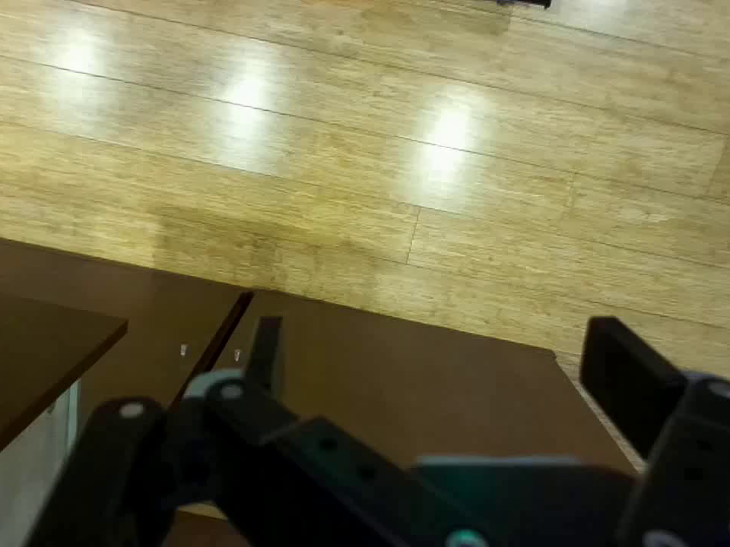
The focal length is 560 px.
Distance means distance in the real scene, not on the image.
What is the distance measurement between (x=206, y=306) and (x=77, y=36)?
63.1 centimetres

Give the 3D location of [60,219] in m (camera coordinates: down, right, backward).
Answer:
(-0.127, -0.709, -1.257)

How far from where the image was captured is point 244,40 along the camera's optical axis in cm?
114.9

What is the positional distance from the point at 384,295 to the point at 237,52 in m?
0.622

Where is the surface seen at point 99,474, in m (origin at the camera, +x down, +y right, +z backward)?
(0.033, -0.044, -0.089)

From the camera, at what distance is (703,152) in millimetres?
1213

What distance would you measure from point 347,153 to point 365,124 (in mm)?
73

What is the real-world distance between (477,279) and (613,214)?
1.043 feet

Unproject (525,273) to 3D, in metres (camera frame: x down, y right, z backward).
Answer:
(-0.001, 0.363, -1.299)

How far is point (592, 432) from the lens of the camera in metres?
0.989

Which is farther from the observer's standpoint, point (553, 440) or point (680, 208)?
point (680, 208)

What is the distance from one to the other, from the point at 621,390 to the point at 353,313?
1147 millimetres

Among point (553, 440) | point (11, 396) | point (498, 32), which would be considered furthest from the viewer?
point (498, 32)

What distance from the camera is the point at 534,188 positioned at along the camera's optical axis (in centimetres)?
124.2

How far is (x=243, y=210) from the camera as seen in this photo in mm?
1256

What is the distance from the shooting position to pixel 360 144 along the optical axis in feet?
3.983

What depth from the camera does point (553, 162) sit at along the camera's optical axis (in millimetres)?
1224

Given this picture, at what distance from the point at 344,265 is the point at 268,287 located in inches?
7.44

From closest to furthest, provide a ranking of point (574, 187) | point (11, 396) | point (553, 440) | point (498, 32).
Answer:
point (11, 396) < point (553, 440) < point (498, 32) < point (574, 187)

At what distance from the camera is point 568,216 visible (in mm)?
1259

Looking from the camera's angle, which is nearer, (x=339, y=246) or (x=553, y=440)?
(x=553, y=440)

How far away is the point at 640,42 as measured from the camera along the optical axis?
1.151 meters

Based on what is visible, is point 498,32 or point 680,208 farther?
point 680,208
